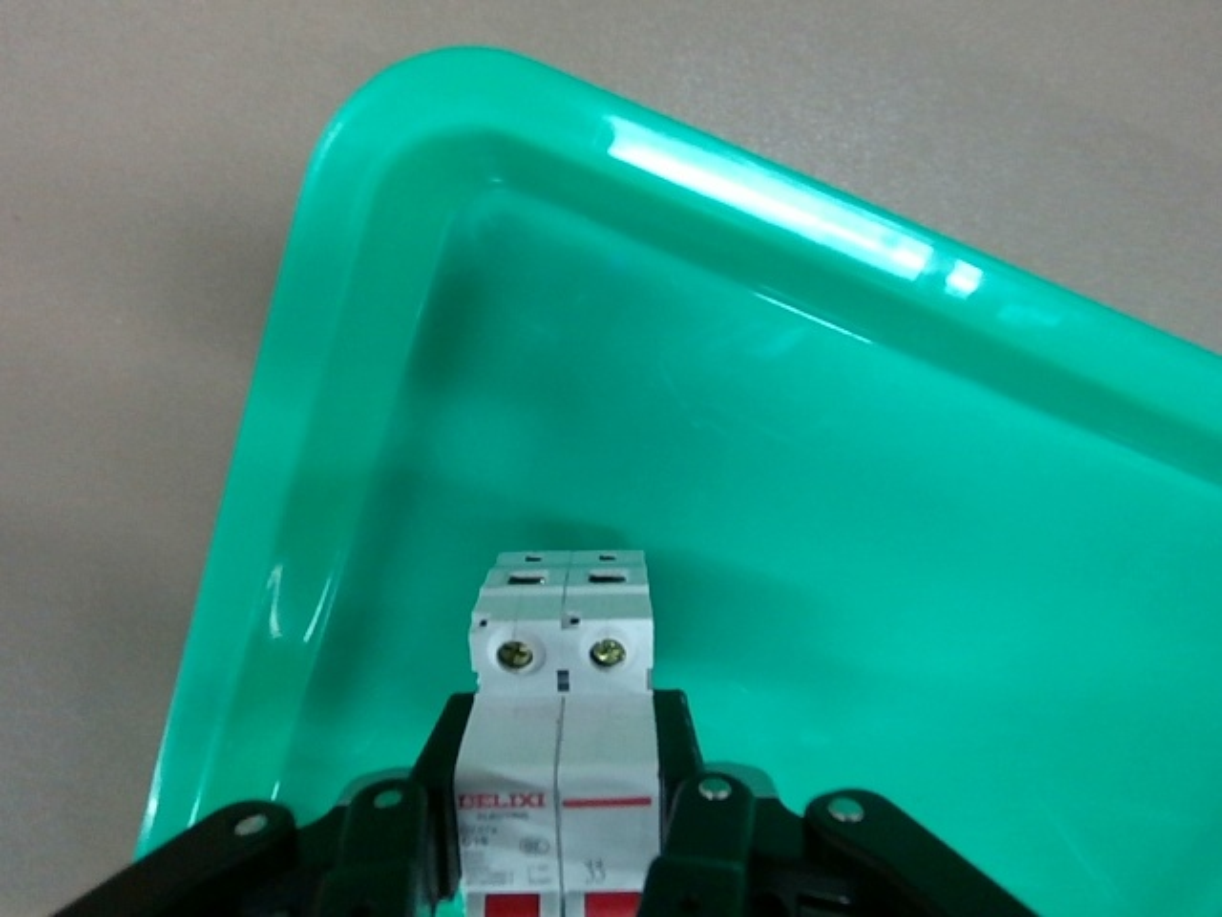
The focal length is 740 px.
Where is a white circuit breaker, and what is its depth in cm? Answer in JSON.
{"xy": [558, 755], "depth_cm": 13.1}
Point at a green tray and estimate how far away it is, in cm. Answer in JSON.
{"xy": [913, 478], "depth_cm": 18.8}
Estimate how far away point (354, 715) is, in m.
0.213
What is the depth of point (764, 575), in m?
0.197
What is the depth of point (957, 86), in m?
0.164
